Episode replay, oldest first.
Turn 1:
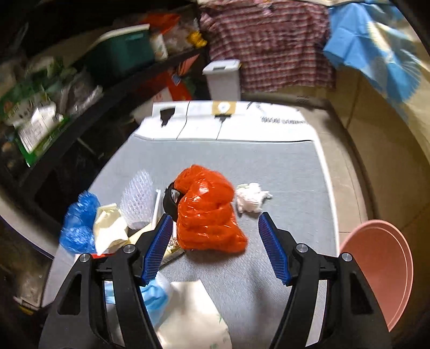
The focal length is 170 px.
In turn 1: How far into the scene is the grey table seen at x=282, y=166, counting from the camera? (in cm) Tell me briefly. I'd say 26.0 cm.
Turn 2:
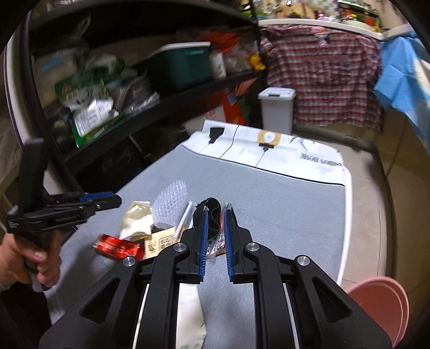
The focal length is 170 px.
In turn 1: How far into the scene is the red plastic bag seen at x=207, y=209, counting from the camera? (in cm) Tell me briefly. Roughly 14.5 cm.
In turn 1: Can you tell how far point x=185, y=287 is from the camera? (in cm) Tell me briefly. It's roughly 14.8 cm from the lens.
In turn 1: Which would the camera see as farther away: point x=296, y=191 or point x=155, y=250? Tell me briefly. Point x=296, y=191, by depth.
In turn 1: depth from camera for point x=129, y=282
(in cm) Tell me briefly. 5.1 cm, roughly.
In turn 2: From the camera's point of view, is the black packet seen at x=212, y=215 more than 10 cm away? Yes
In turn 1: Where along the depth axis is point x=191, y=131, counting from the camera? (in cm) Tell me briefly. That's 37.5 cm.
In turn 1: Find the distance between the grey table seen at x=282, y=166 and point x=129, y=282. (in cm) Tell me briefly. Straight line: 26.3 cm.
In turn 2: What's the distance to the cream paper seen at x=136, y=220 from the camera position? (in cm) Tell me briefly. Roughly 23.8 cm.
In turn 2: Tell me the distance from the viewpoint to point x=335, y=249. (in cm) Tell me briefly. Depth: 17.0 cm.
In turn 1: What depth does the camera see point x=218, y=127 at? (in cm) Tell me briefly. Looks like 36.7 cm.
